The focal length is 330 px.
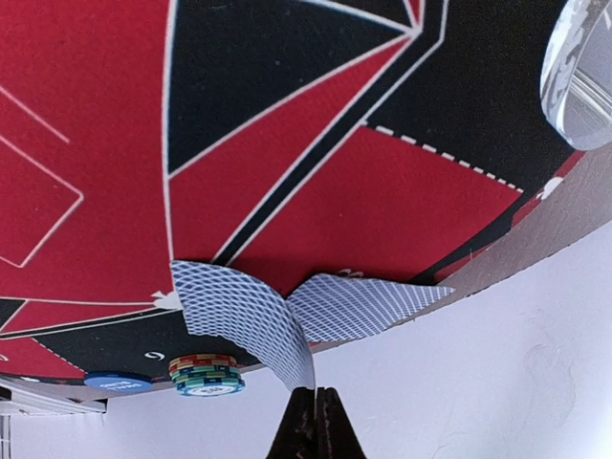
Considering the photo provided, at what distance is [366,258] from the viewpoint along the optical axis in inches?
4.44

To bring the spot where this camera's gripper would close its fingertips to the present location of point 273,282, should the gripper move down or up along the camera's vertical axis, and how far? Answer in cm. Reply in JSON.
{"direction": "up", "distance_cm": 3.5}

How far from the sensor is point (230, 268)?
0.098 metres

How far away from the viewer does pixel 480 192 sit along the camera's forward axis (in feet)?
0.318

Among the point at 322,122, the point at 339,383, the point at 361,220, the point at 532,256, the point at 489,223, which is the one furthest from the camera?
the point at 339,383

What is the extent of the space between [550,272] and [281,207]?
27.9cm

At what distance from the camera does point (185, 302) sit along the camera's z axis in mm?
108

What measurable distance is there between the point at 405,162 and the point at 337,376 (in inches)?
8.84

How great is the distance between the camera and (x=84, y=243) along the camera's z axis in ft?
0.240

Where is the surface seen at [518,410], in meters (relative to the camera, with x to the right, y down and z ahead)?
(0.166, 0.146, 0.193)

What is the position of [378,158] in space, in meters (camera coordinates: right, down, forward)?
(0.016, -0.016, 0.076)

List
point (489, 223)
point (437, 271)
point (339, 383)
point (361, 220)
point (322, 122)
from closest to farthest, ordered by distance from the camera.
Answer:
point (322, 122)
point (361, 220)
point (489, 223)
point (437, 271)
point (339, 383)

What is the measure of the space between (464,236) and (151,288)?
4.56 inches

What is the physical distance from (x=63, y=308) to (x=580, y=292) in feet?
1.175

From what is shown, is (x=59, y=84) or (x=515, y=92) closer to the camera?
(x=59, y=84)

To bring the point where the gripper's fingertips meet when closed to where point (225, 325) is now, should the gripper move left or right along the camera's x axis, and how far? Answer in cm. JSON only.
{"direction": "left", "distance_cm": 3.5}

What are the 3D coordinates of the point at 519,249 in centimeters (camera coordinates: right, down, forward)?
(11.9, 1.3, 15.8)

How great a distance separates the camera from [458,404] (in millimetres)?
213

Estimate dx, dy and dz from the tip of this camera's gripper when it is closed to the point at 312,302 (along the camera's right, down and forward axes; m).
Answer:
(-0.001, -0.025, 0.035)

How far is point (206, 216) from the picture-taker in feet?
0.255

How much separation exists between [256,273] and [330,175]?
0.045 m

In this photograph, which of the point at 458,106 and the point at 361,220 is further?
the point at 361,220

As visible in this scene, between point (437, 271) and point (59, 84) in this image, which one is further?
point (437, 271)

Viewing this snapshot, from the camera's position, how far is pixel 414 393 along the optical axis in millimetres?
229

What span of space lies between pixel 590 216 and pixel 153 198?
237 mm

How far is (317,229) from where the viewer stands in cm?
9.3

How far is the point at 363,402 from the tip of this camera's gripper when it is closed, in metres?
0.174
